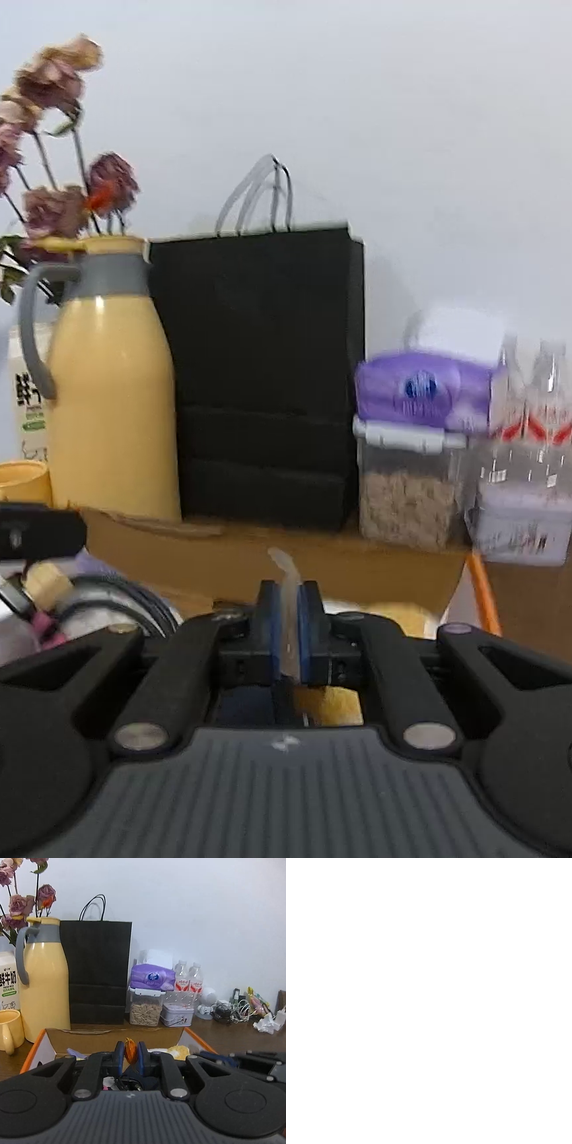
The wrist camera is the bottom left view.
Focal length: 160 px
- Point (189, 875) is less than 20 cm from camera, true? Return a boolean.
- false
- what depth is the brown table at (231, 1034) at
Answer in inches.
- Around 21.1 in.
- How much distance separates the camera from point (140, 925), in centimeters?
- That's 56.2 cm.
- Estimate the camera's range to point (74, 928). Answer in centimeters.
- 43.0 cm.
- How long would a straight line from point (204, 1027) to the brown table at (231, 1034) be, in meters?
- About 0.109 m, straight-line.
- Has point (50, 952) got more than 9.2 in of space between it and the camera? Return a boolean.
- true
